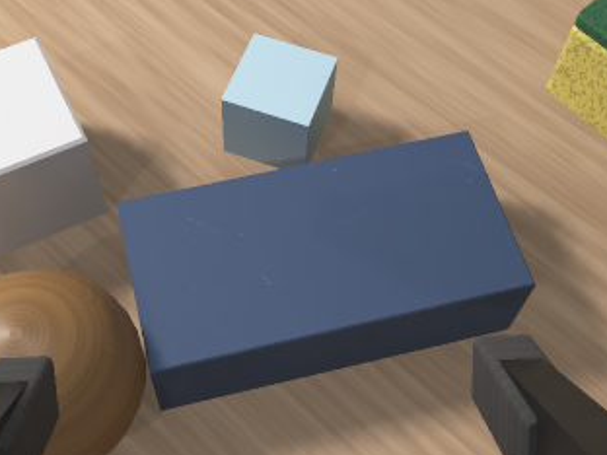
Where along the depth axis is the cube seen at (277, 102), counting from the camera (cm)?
Around 28.9cm
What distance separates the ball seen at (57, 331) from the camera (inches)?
Around 8.7in
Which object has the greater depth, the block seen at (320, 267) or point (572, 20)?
Point (572, 20)
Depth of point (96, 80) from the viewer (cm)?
Around 32.7cm
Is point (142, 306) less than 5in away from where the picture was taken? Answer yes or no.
No
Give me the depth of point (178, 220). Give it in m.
Around 0.263m
